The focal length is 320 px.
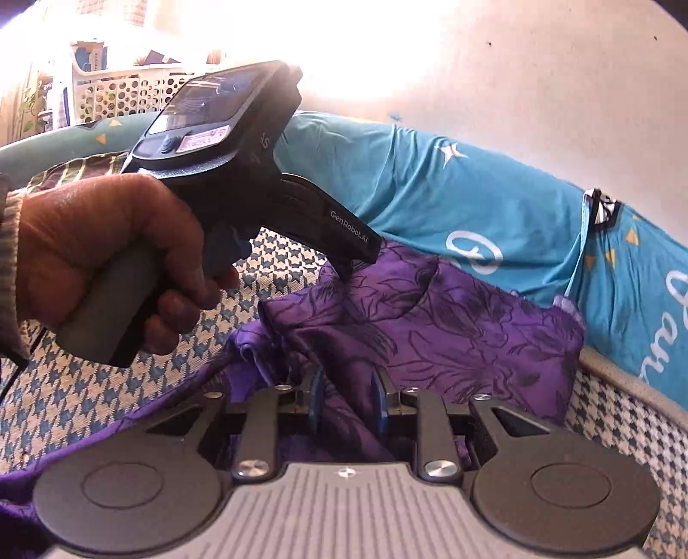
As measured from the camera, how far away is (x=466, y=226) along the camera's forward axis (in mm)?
370

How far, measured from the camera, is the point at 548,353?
0.721ft

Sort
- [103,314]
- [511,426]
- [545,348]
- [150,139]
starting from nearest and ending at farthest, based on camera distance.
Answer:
1. [511,426]
2. [103,314]
3. [150,139]
4. [545,348]

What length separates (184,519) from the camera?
4.1cm

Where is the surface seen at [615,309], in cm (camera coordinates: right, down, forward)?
(31.1, 1.2, 27.3)

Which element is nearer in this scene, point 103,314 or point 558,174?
point 103,314

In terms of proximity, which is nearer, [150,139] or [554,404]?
[150,139]

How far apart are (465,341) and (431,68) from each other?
43.1cm

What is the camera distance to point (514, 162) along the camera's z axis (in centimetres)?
34.3

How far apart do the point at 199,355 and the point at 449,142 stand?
0.391 meters

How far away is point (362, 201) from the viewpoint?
1.458ft

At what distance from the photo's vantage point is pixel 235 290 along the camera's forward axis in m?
0.312

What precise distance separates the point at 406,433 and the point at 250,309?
23.6cm

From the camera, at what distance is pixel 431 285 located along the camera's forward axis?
11.22 inches

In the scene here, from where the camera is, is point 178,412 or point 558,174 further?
point 558,174

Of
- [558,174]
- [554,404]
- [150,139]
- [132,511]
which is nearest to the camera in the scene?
[132,511]

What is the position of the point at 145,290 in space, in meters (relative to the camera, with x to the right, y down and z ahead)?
(-0.092, -0.004, 0.127)

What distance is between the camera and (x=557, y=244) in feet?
1.009

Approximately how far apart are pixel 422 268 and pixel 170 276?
0.227 meters

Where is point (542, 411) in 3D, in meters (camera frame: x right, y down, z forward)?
(0.124, 0.070, 0.165)

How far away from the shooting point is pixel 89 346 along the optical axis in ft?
0.347

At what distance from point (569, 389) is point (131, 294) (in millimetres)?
283

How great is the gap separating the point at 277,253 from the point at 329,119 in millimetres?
258
